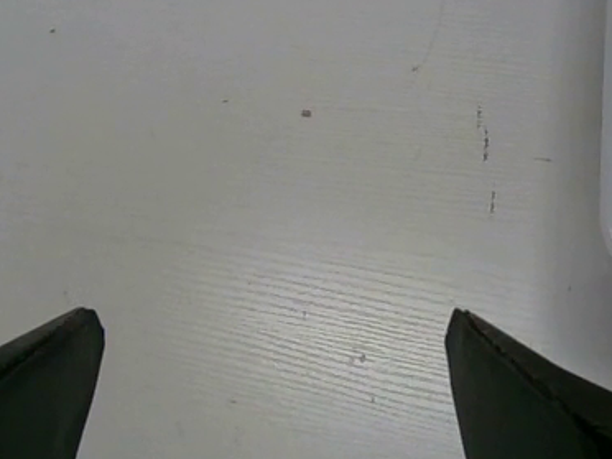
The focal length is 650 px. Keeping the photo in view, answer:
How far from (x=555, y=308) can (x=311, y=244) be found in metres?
0.138

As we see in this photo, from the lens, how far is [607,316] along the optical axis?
1.094ft

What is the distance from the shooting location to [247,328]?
1.203ft

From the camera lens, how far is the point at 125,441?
356 mm

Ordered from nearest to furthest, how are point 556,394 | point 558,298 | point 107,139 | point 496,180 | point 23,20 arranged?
point 556,394 → point 558,298 → point 496,180 → point 107,139 → point 23,20

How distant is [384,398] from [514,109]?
0.611 ft

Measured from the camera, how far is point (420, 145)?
388mm

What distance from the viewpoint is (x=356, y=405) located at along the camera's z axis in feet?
1.118

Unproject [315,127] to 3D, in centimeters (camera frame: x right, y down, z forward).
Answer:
(0.6, -6.3, 40.5)

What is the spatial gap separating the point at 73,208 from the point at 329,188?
0.550 feet

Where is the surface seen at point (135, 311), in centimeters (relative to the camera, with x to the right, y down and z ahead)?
(-10.2, 4.9, 38.3)

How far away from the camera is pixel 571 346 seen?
33.1 cm

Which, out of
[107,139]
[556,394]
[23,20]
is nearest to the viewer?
[556,394]

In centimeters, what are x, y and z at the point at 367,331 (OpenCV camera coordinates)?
(3.4, 5.6, 35.4)

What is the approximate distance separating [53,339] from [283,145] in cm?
29.6

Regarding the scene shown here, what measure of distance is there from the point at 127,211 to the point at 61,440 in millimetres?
296

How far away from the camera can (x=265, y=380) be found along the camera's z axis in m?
0.354

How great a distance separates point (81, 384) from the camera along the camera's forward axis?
13.5cm

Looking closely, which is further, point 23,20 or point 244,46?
point 23,20

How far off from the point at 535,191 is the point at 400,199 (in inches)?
2.97

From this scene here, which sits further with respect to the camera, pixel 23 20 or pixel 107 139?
pixel 23 20

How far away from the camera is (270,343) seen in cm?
36.1

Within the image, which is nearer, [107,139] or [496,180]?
[496,180]
